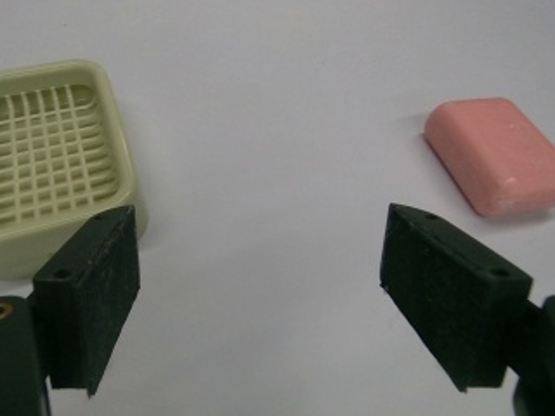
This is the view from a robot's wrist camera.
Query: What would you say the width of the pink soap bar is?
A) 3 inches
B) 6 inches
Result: A
